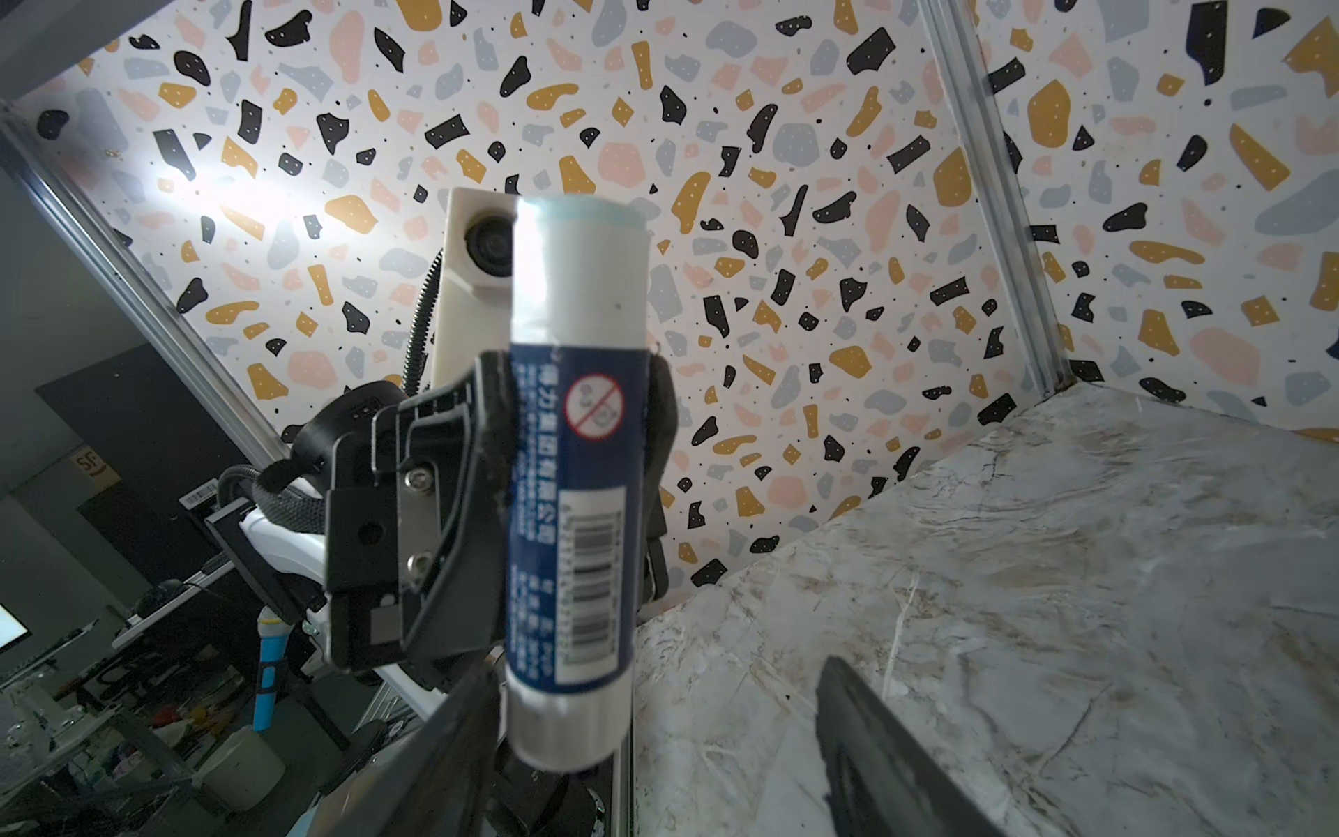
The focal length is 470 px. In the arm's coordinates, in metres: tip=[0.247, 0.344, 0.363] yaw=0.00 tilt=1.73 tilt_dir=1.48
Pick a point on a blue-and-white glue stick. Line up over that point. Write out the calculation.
Blue-and-white glue stick: at (573, 471)
Going straight down, the gripper lands at: (653, 683)
Offset right in the picture ≈ 0.010 m (measured in the arm's xy plane; from this camera angle, the point appears left of the landing spot)
Offset up in the picture ≈ -0.006 m (measured in the arm's xy plane; from this camera angle, the point appears above the landing spot)
Picture right, in the arm's axes = (cos(yaw), sin(yaw)) = (cos(0.00), sin(0.00)) = (1.000, 0.000)
Picture up, in the arm's axes = (-sin(yaw), cos(yaw)) = (0.000, 1.000)
Move = offset right × picture right + offset up × picture up = 0.010 × (1.000, 0.000) + (-0.006) × (0.000, 1.000) = (0.010, -0.006) m
Goal = tip + move = (0.247, 0.344) + (0.010, -0.006) = (0.257, 0.338) m
Length of the move = √(0.010² + (-0.006)²) = 0.012 m
Lined up already (within 0.02 m)? 0.012 < 0.02, so yes
